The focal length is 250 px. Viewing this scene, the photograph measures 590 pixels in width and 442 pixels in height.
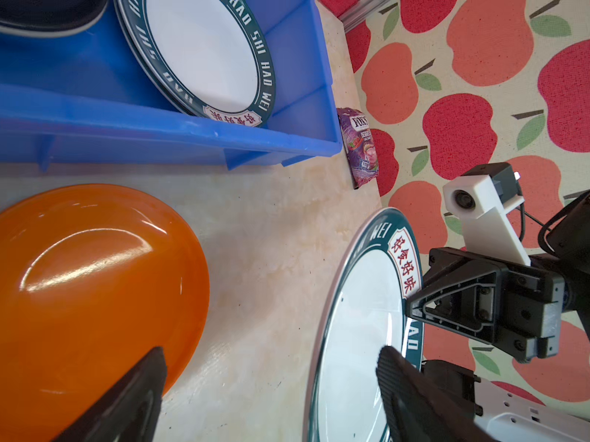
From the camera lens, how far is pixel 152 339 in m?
0.19

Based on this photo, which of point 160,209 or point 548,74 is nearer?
point 160,209

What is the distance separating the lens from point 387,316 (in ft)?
0.68

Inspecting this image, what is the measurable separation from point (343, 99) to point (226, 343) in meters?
0.53

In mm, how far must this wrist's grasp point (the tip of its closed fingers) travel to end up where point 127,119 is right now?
116

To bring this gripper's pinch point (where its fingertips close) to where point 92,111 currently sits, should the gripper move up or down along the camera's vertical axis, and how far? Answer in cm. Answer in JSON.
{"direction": "up", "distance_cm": 9.2}

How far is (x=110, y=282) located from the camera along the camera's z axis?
0.17 meters

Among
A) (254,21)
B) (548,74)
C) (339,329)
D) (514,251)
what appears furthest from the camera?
(548,74)

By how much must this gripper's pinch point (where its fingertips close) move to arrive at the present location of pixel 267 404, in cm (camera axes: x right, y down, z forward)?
(-2.3, 14.2, 18.1)

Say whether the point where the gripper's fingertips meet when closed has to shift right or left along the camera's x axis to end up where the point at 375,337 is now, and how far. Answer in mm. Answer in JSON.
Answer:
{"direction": "right", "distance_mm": 69}

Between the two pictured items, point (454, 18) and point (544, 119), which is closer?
point (544, 119)

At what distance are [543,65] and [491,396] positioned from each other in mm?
579

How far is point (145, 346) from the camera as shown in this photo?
0.18m

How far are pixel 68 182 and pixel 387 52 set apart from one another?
2.462 ft

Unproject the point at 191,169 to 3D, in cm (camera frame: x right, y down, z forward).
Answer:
(-10.4, -4.8, 23.8)

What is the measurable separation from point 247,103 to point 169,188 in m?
0.13

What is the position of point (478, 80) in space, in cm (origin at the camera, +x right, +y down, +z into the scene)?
(40.2, -29.2, 58.2)

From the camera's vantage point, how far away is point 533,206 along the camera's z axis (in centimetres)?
57.7

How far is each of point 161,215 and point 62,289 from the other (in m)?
0.08

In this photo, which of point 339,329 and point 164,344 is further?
point 164,344

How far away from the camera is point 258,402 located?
0.27 m

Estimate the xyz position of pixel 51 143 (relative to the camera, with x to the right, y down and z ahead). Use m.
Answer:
(-0.120, -0.035, 0.110)

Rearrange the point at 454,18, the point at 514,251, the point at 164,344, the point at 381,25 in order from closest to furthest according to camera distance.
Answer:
the point at 164,344 < the point at 514,251 < the point at 454,18 < the point at 381,25

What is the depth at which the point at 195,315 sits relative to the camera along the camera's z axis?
20.9 centimetres

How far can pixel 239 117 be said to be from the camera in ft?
0.86

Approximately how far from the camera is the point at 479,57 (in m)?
0.57

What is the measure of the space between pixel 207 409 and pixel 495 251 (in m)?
0.30
